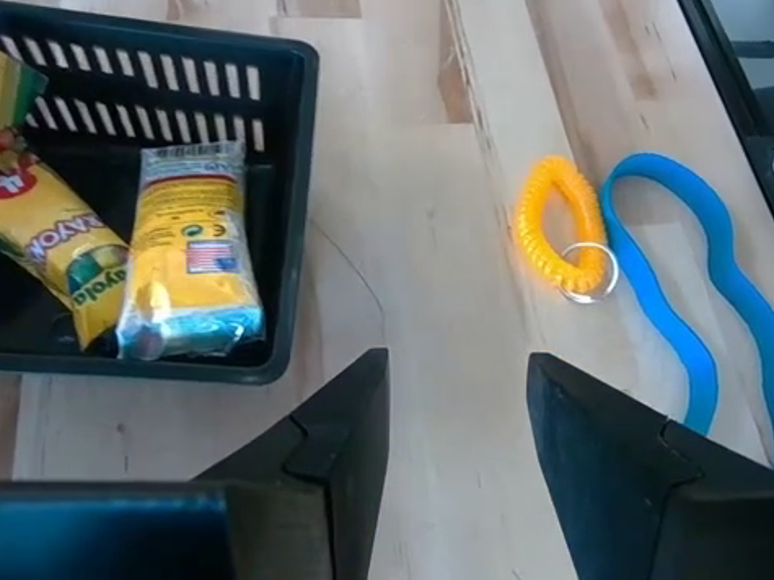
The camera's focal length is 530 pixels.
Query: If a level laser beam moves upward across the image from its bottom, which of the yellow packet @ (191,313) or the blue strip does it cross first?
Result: The yellow packet.
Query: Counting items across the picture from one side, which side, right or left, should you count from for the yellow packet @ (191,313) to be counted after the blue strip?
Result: Right.
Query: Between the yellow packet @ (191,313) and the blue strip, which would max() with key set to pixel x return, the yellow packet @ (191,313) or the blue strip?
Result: The blue strip.
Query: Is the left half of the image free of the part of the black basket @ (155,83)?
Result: No.
